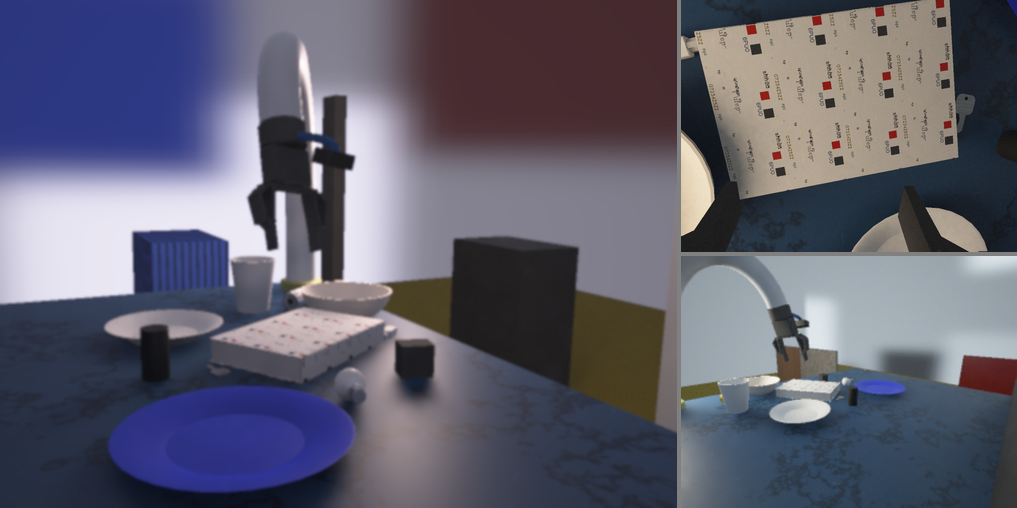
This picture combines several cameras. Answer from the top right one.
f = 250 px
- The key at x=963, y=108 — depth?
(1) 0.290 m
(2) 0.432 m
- 1
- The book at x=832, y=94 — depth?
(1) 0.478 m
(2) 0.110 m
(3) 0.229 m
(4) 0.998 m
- 3
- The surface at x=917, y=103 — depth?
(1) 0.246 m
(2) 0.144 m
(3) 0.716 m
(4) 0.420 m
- 1
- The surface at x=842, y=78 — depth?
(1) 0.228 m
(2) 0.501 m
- 1
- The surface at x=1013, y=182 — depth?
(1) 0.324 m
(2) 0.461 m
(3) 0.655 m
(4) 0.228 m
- 1
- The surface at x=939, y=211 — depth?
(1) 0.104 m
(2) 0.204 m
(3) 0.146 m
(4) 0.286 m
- 4
